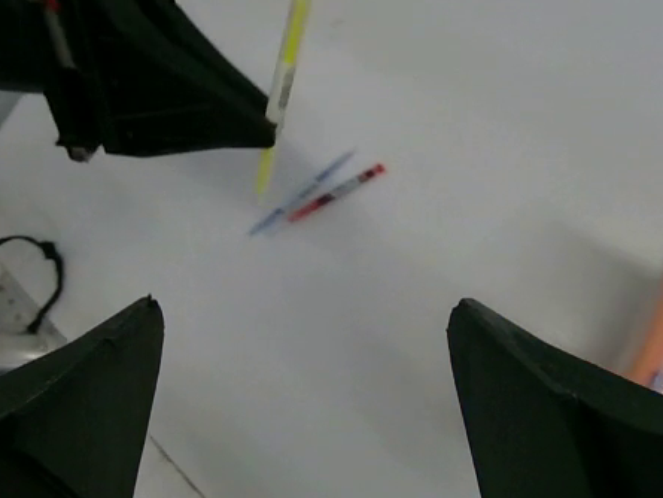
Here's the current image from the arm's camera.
(1) How far back from the lens is the spot at (389, 29)? I need it in cm.
Solution: 61.7 centimeters
(2) Depth reading at the spot at (195, 137)? I need it in cm.
Solution: 28.1 centimeters
(3) So how far away from us is the spot at (374, 49) in this picture? I need it in cm.
Solution: 61.8 centimeters
(4) Out of the spot at (105, 196) and the spot at (580, 266), which one is the farther away?
Solution: The spot at (105, 196)
(5) the spot at (288, 166) further than 30 centimeters from cam
Return a boolean.
Solution: True
(6) From the spot at (195, 137), how far is the spot at (580, 266)? I need it in cm.
Solution: 37.4 centimeters
